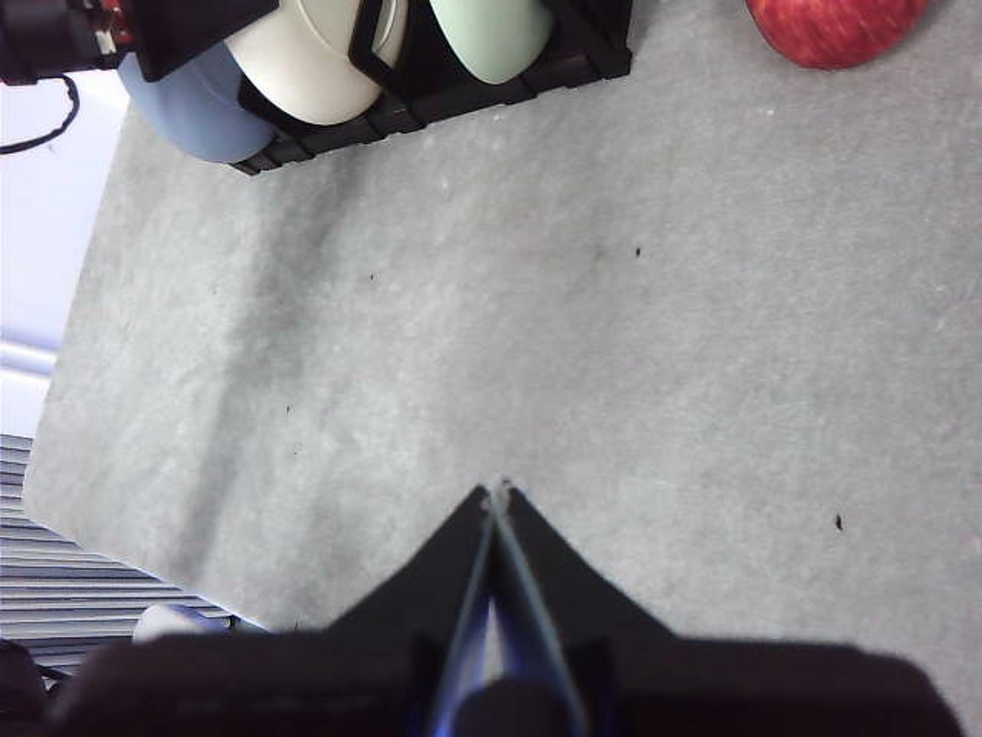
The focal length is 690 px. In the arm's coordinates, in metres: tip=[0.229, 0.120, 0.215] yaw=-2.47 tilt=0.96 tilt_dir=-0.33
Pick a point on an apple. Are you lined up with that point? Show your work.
Apple: at (823, 34)
Spot straight below the gripper: (804, 584)
Gap right in the picture ≈ 0.055 m
Gap up in the picture ≈ 0.213 m
Picture right, in the arm's axes = (cos(yaw), sin(yaw)) = (cos(-2.47), sin(-2.47)) = (-0.783, -0.622)
Picture up, in the arm's axes = (-sin(yaw), cos(yaw)) = (0.622, -0.783)
Move = gap right · picture right + gap up · picture up = 0.055 · (-0.783, -0.622) + 0.213 · (0.622, -0.783) = (0.089, -0.201) m
Goal = tip + move = (0.229, 0.120) + (0.089, -0.201) = (0.318, -0.081) m
Length of the move = √(0.089² + (-0.201)²) = 0.220 m
Lined up (within 0.02 m)? 0.220 ≥ 0.02, so no
